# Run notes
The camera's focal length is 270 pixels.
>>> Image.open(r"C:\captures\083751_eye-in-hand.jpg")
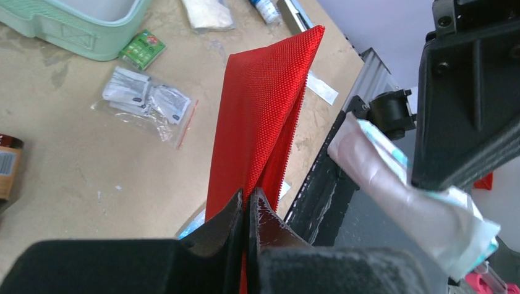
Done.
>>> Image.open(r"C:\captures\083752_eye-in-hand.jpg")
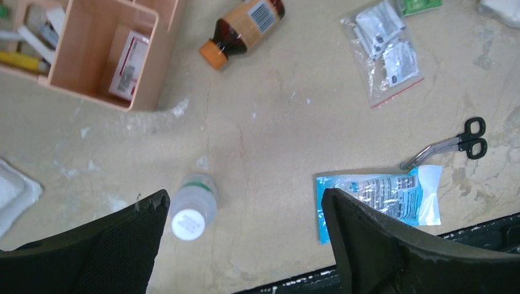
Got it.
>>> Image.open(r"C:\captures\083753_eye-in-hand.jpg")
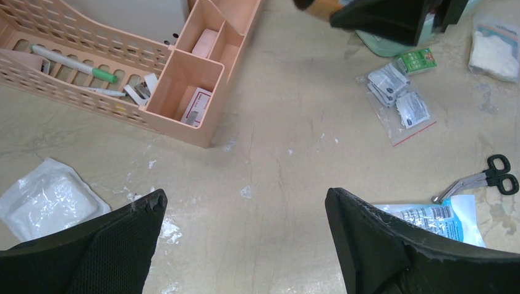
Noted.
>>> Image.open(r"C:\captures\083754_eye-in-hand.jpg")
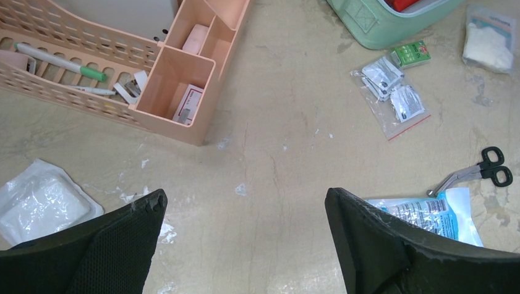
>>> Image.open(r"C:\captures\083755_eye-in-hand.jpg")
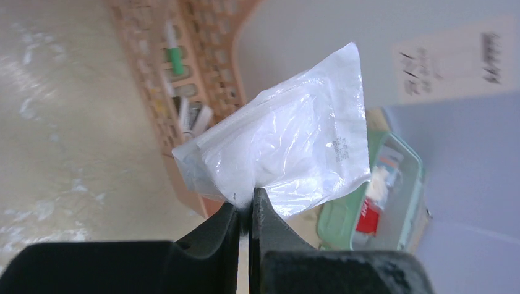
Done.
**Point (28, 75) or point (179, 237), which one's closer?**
Point (28, 75)

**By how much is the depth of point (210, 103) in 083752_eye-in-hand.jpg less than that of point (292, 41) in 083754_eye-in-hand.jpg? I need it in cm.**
10.3 centimetres

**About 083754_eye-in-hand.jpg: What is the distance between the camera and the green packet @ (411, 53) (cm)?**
Approx. 41.0 centimetres

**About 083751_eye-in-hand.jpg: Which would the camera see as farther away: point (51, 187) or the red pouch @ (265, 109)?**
Point (51, 187)

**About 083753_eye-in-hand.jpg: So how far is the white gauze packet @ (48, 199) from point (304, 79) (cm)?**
Approx. 37.6 centimetres

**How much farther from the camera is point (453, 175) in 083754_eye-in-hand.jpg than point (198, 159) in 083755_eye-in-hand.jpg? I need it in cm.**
26.5 centimetres

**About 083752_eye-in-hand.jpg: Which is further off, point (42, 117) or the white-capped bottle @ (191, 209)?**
Point (42, 117)

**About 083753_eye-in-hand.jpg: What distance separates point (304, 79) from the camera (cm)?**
Approx. 41.0 centimetres

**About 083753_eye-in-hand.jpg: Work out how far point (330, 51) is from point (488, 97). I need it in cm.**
Approx. 27.6 centimetres

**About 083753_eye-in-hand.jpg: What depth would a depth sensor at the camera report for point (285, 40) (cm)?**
Approx. 42.5 centimetres

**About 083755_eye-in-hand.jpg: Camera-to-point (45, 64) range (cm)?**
Approx. 25.7 centimetres

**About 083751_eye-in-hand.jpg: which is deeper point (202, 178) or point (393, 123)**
Point (393, 123)

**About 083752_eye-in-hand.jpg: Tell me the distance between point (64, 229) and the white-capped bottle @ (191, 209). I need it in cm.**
Approx. 18.6 centimetres

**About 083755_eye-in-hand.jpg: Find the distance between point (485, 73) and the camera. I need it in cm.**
Approx. 19.7 centimetres

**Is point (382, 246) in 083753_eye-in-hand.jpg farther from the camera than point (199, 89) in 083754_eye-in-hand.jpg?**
No

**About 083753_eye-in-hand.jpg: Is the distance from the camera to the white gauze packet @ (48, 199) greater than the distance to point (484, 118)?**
No

